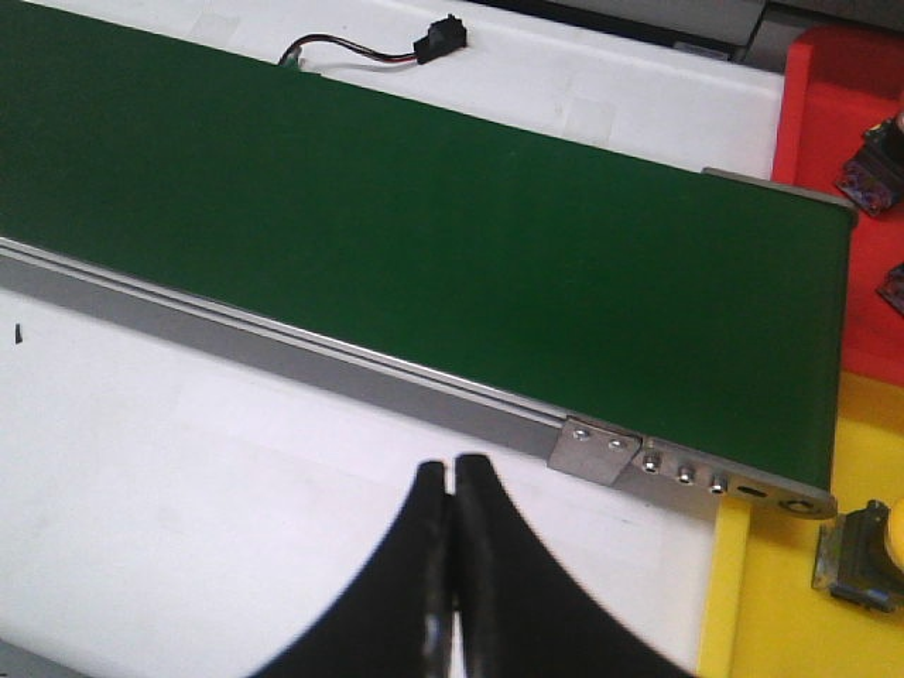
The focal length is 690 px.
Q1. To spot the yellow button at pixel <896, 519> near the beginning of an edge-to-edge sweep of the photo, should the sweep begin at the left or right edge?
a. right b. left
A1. a. right

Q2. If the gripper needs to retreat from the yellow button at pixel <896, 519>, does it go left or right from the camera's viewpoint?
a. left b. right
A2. a. left

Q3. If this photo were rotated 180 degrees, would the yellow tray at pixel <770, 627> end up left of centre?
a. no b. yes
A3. b. yes

